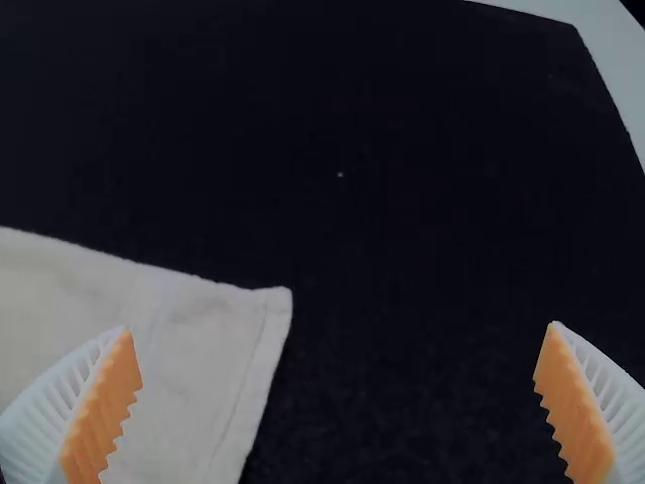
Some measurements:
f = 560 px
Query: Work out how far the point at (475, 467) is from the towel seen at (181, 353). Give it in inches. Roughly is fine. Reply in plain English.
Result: Roughly 6 inches.
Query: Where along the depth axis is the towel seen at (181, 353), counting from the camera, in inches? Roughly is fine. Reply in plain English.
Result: Roughly 10 inches from the viewpoint.
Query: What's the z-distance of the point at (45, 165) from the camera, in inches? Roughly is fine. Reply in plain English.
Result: Maybe 14 inches.
